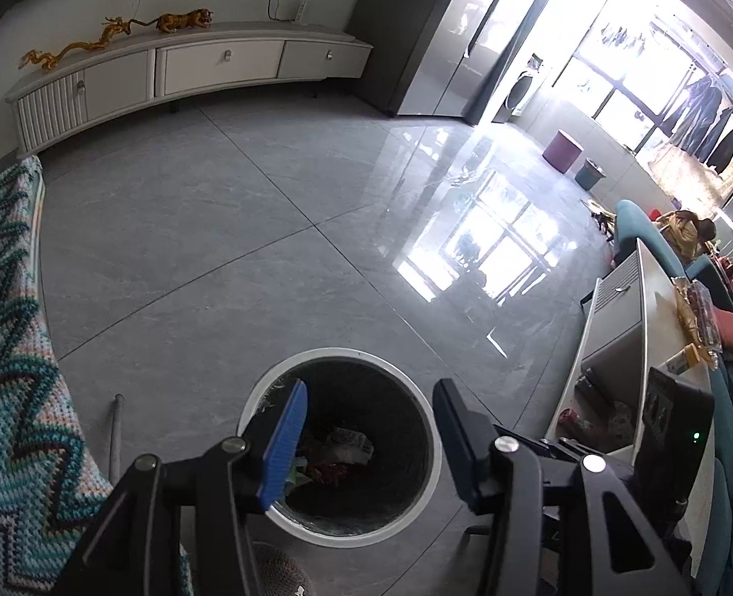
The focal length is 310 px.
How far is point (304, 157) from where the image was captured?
1.083m

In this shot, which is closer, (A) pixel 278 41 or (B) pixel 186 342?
(B) pixel 186 342

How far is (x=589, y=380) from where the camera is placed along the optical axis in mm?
672

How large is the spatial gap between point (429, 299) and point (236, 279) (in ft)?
1.718

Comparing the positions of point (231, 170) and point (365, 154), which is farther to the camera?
point (365, 154)

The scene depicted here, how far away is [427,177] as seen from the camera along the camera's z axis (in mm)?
1294

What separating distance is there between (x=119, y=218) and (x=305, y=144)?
2.527ft

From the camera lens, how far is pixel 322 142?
3.895ft

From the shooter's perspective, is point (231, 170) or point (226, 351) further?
point (231, 170)

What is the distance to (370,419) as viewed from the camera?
1.556 feet

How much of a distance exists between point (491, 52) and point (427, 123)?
2.533ft

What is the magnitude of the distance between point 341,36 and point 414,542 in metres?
2.050

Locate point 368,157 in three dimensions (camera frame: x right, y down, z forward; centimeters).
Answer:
(0.7, -59.4, 122.7)

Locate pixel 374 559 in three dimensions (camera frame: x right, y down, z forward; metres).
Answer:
(0.015, 0.510, 0.451)

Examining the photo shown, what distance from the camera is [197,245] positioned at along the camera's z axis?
719 mm

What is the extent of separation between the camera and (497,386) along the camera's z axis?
784 millimetres

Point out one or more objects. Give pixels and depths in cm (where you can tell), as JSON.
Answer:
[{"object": "zigzag knitted blanket", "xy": [4, 327]}, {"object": "white-rimmed trash bin", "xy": [374, 486], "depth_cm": 42.2}]

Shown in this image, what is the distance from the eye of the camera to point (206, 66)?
35.42 inches
